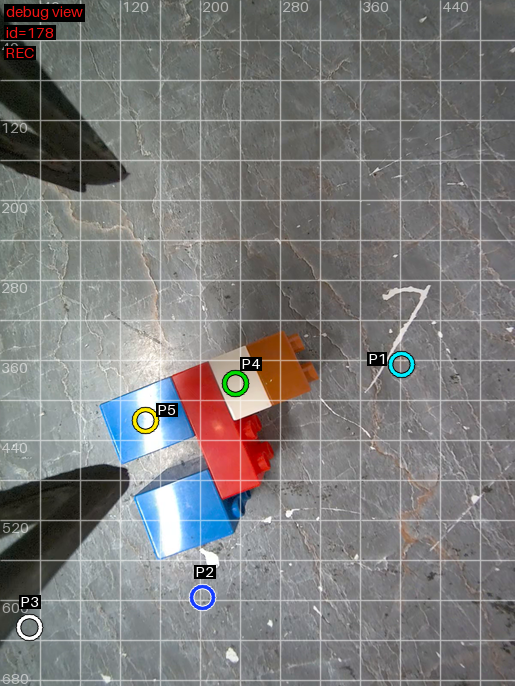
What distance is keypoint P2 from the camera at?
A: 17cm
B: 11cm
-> A
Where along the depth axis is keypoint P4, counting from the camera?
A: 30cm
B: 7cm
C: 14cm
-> C
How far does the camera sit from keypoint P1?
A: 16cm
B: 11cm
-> A
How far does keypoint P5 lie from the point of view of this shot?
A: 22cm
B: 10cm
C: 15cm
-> C
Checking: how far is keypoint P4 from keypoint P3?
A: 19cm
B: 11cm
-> A
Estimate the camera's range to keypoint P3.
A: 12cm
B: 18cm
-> B
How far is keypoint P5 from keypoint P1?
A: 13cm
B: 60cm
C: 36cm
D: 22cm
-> A
